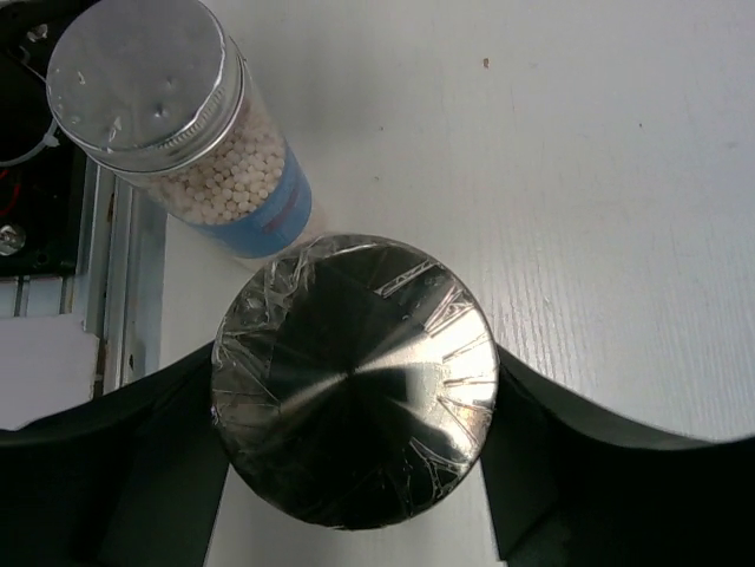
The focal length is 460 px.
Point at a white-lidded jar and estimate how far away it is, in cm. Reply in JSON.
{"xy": [153, 91], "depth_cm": 13.3}
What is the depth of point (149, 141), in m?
0.131
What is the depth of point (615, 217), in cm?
26.4
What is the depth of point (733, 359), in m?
0.243
